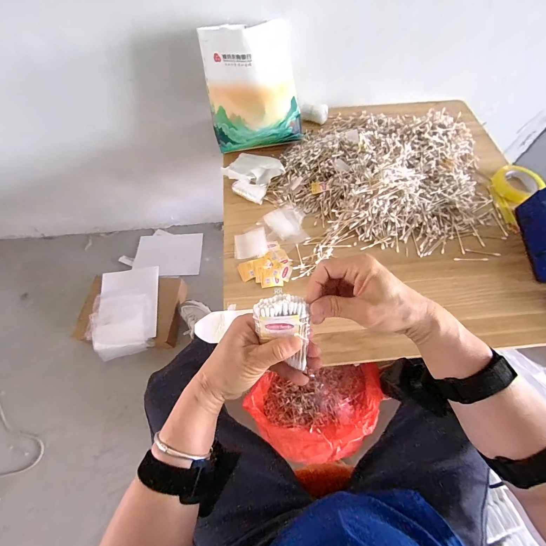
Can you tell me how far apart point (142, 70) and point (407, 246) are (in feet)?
3.600

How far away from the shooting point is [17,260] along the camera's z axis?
1832mm

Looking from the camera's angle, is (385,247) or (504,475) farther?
(385,247)

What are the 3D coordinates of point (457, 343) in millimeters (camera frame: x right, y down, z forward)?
(178, 67, 261)

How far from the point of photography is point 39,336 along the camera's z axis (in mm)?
1603

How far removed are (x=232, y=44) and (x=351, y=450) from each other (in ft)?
3.837

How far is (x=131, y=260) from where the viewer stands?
1.520 metres

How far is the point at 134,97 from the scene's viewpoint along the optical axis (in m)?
1.042

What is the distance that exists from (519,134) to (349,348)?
1185 millimetres

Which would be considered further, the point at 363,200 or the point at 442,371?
the point at 363,200

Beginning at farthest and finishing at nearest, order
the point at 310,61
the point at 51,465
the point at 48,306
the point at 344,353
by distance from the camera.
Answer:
the point at 48,306 > the point at 51,465 > the point at 310,61 > the point at 344,353

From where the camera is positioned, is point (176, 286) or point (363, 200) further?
point (176, 286)

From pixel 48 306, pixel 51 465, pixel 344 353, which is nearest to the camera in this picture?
pixel 344 353

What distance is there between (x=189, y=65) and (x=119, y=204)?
78.6 centimetres

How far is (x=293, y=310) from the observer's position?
270 mm

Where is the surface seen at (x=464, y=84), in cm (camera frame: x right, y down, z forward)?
(66.6, -65.5, 94.3)

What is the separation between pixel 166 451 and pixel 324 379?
71.4 centimetres

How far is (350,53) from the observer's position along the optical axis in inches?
35.16

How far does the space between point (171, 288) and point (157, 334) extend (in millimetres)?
211

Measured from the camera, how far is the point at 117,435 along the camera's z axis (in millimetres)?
1117

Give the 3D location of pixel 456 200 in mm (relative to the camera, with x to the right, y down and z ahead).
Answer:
(451, -179, 666)

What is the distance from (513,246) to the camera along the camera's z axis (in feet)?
2.118

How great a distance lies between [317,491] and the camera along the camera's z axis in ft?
1.569
